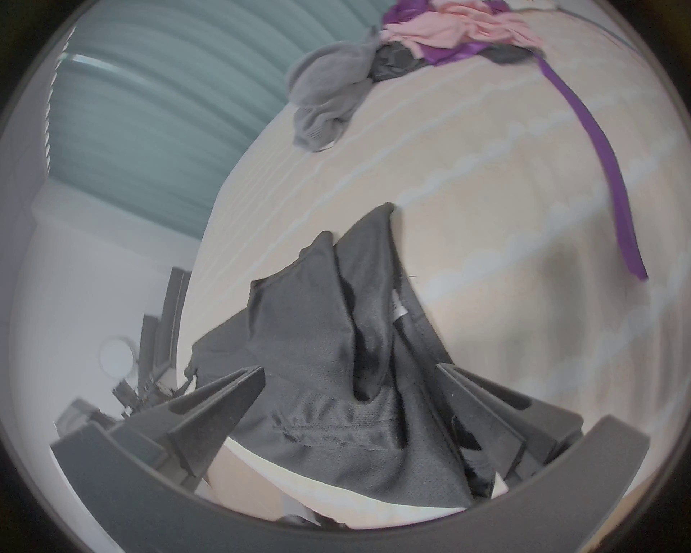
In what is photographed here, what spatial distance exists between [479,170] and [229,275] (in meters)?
0.45

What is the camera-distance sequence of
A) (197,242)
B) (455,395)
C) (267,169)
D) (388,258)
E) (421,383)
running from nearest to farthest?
1. (455,395)
2. (421,383)
3. (388,258)
4. (267,169)
5. (197,242)

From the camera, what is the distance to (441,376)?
7.9 cm

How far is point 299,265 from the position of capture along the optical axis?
193mm

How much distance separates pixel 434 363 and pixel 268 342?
0.17 meters

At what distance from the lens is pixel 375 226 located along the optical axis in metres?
0.14

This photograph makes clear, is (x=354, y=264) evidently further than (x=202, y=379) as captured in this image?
No

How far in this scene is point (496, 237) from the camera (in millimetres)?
95

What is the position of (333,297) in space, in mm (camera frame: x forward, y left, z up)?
(145, 9, -16)

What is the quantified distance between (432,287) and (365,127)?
23.8 centimetres

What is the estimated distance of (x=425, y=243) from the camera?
125mm

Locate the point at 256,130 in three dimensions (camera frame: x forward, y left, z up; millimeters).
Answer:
(1157, 699, 1149)

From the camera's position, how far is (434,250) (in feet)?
0.39

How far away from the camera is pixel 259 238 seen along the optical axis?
1.026 ft

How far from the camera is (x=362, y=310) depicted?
5.04 inches

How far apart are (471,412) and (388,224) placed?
0.409ft

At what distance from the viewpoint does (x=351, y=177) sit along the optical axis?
0.20 m

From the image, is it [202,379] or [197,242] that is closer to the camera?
[202,379]

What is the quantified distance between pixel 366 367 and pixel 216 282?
1.579 feet

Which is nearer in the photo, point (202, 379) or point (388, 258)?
point (388, 258)

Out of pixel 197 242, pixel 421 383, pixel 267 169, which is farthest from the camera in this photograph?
pixel 197 242

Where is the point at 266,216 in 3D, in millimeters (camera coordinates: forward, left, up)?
(325, 147, 113)

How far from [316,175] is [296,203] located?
5.1 cm
